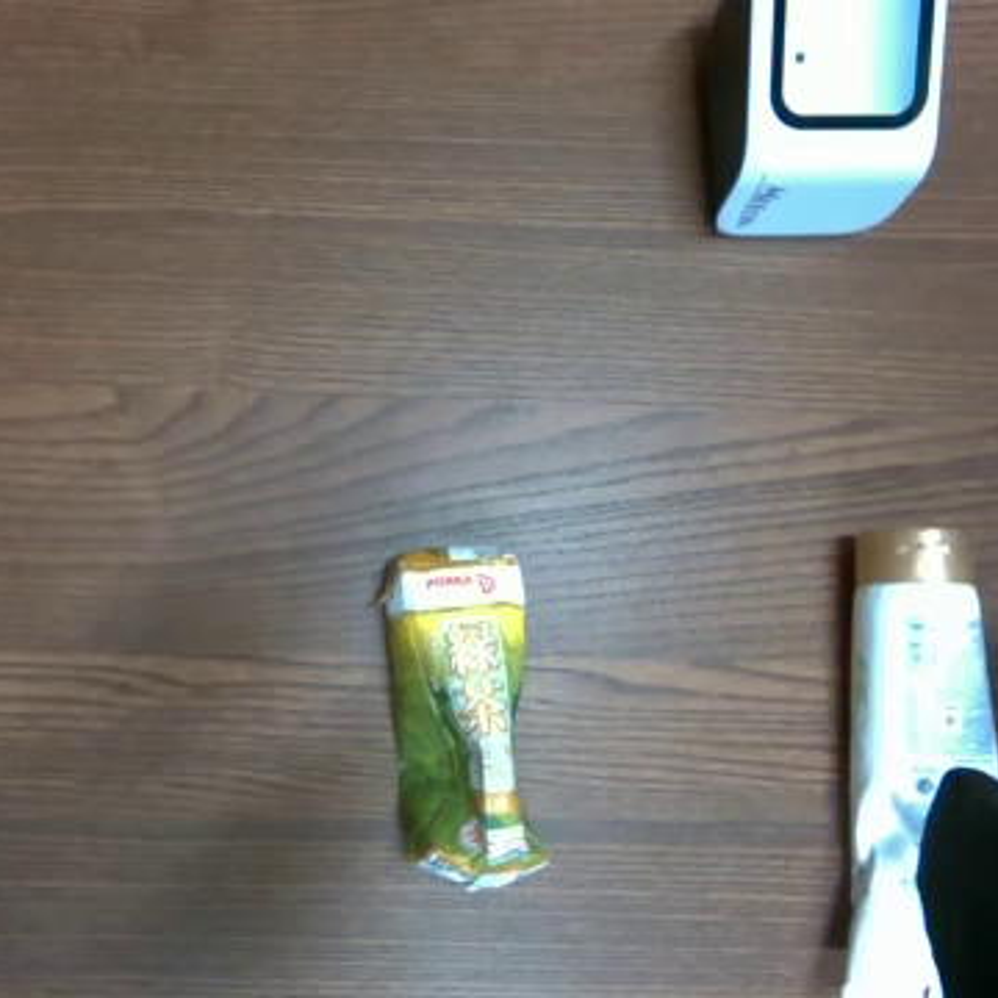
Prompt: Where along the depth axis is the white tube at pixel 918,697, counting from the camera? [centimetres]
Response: About 38.3 centimetres from the camera.

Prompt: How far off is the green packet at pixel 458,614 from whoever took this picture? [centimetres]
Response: About 37.0 centimetres.

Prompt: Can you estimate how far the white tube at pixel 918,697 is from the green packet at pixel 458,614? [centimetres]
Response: roughly 20.1 centimetres

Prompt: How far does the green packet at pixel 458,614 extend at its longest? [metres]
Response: About 0.136 metres.

